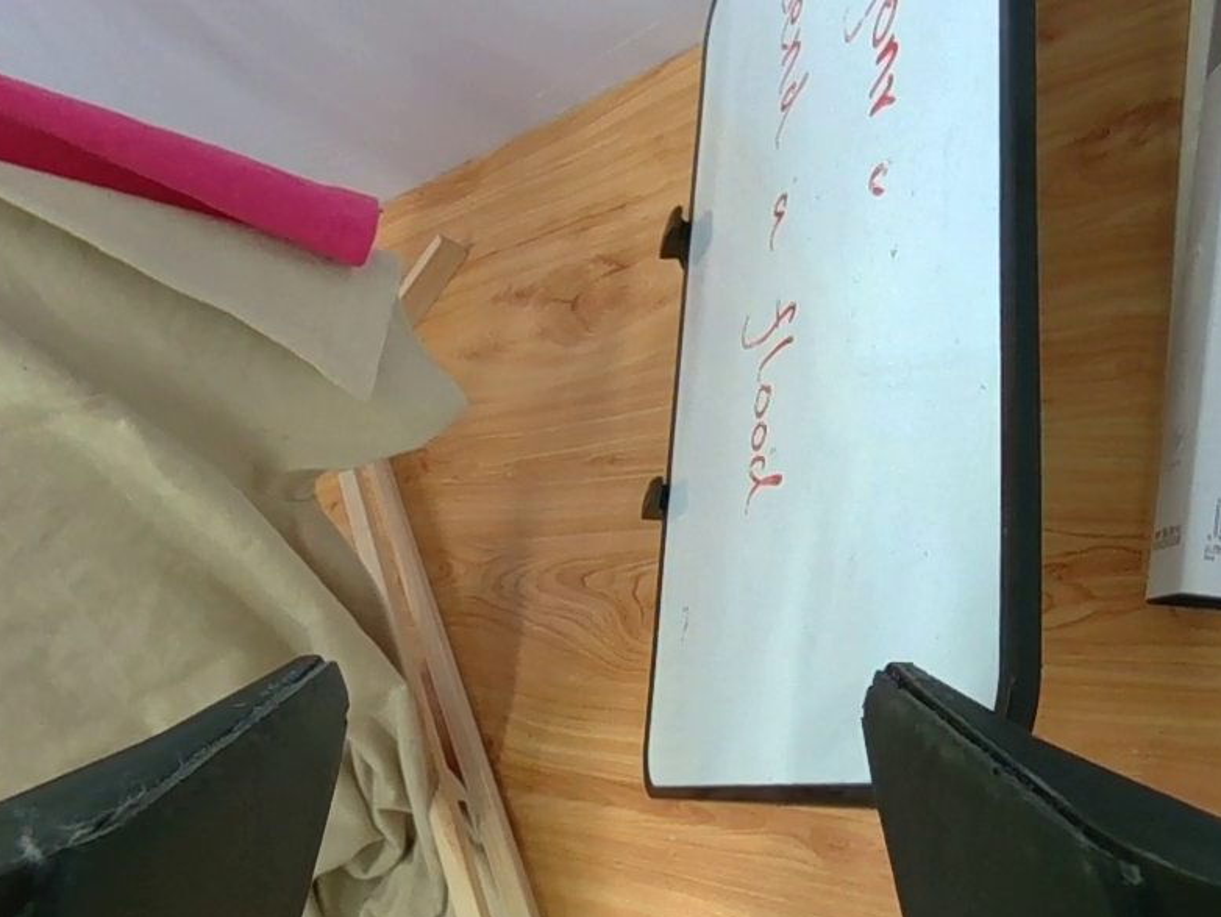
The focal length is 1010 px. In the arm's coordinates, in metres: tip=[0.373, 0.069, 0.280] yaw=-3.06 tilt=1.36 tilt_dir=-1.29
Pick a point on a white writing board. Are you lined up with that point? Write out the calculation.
White writing board: at (836, 352)
Where the gripper would land if it went straight down: (1156, 843)
Gap right in the picture ≈ -0.015 m
Gap up in the picture ≈ 0.123 m
Picture right, in the arm's axes = (cos(yaw), sin(yaw)) = (cos(-3.06), sin(-3.06)) = (-0.997, -0.082)
Picture up, in the arm's axes = (-sin(yaw), cos(yaw)) = (0.082, -0.997)
Move = gap right × picture right + gap up × picture up = -0.015 × (-0.997, -0.082) + 0.123 × (0.082, -0.997) = (0.025, -0.121) m
Target = tip + move = (0.373, 0.069) + (0.025, -0.121) = (0.398, -0.052) m
Length of the move = √(0.025² + (-0.121)²) = 0.124 m
Lined up (within 0.02 m)? 0.124 ≥ 0.02, so no
